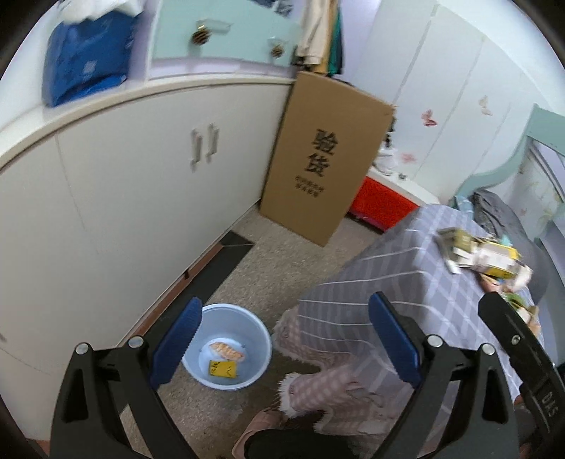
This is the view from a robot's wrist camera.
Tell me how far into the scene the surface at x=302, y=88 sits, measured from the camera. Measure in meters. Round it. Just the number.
0.76
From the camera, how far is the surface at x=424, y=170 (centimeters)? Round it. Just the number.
133
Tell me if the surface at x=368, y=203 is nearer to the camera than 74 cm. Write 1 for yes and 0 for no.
0
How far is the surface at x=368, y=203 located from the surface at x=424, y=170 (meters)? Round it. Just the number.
0.58
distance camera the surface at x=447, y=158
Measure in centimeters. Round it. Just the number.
119
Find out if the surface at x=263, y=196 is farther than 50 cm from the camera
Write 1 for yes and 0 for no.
1
